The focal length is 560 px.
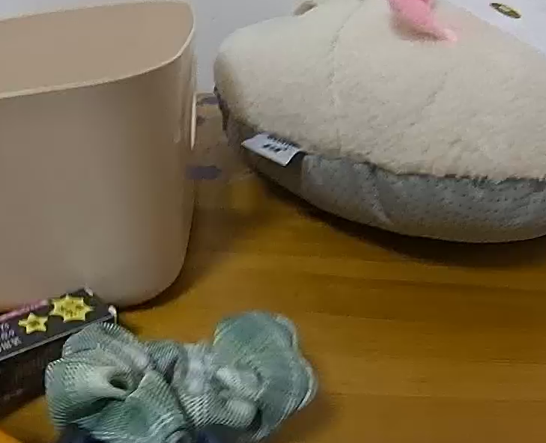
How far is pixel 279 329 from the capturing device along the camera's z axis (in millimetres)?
169

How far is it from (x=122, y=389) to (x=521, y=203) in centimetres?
20.4

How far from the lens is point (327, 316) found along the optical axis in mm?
264

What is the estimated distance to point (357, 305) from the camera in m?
0.272

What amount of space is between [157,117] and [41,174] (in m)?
0.051

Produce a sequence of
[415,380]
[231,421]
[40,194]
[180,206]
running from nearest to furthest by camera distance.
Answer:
[231,421]
[40,194]
[415,380]
[180,206]

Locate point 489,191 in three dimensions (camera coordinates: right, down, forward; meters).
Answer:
(0.101, -0.016, 0.246)

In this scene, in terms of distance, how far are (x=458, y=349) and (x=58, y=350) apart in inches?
7.00

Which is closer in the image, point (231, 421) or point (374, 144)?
point (231, 421)

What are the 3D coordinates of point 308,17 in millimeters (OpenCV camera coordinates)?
(25, -121, 317)

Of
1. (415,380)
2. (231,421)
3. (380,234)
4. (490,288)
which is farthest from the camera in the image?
(380,234)

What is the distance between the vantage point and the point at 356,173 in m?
0.274

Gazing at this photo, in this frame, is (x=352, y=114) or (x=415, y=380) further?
(x=352, y=114)

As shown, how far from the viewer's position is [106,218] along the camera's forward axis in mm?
223

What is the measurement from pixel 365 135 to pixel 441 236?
2.56 inches

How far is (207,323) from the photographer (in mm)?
256

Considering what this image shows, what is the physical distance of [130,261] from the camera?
0.240 m

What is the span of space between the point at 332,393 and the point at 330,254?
10.0cm

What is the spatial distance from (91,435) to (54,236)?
0.400 feet

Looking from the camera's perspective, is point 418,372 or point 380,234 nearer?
point 418,372

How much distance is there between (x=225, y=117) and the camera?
1.164 feet

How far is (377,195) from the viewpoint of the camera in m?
0.273

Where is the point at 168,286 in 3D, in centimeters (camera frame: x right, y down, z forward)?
(-5.0, 3.1, 26.3)
